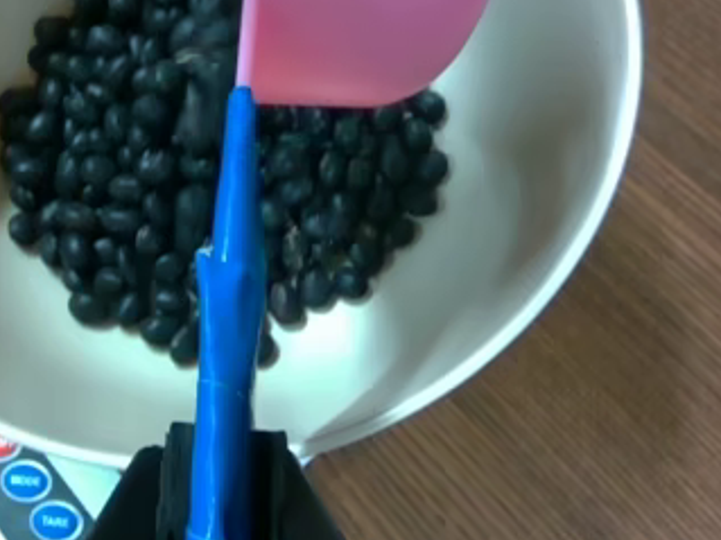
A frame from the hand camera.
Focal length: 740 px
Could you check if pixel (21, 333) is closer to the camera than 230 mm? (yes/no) Yes.
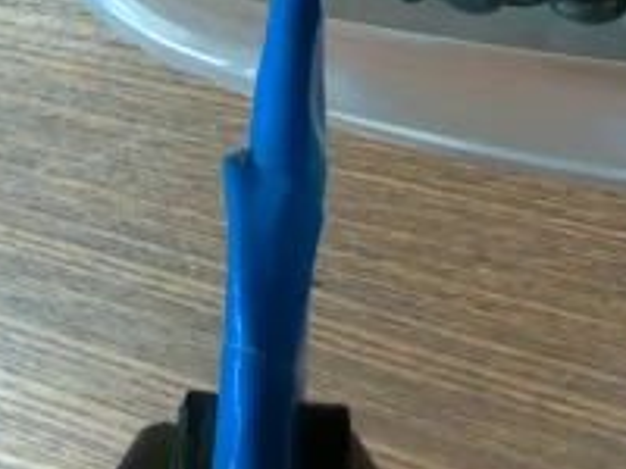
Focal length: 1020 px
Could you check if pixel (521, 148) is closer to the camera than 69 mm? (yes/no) No.
